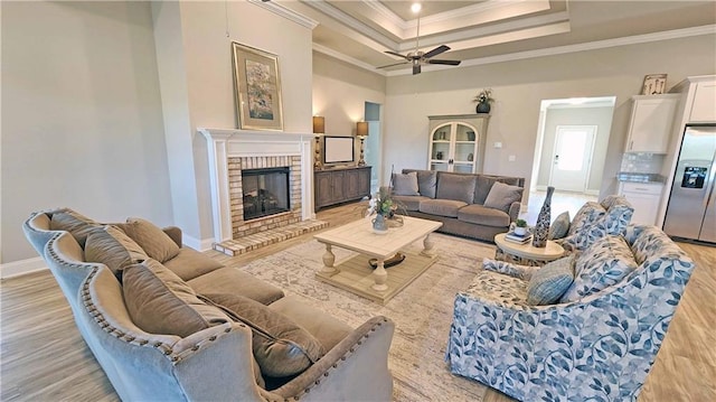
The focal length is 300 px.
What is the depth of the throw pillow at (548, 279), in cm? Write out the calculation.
Edges: (574, 254), (528, 304)
Physical span ≈ 37.3 cm
Span in the image = √((574 - 528)² + (304 - 254)²) = 68 px
Depth = focal length × physical span / span in the image = 300 × 37.3 / 68 = 164.6 cm
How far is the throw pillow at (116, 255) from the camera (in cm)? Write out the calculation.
Edges: (93, 228), (148, 259)
Physical span ≈ 31.6 cm
Span in the image = √((148 - 93)² + (259 - 228)²) = 63 px
Depth = focal length × physical span / span in the image = 300 × 31.6 / 63 = 150.5 cm
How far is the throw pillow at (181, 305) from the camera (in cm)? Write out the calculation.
Edges: (124, 267), (205, 329)
Physical span ≈ 32.0 cm
Span in the image = √((205 - 124)² + (329 - 267)²) = 102 px
Depth = focal length × physical span / span in the image = 300 × 32.0 / 102 = 94.1 cm
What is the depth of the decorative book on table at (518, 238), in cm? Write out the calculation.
Edges: (505, 237), (531, 239)
Physical span ≈ 25.2 cm
Span in the image = √((531 - 505)² + (239 - 237)²) = 26 px
Depth = focal length × physical span / span in the image = 300 × 25.2 / 26 = 290.8 cm
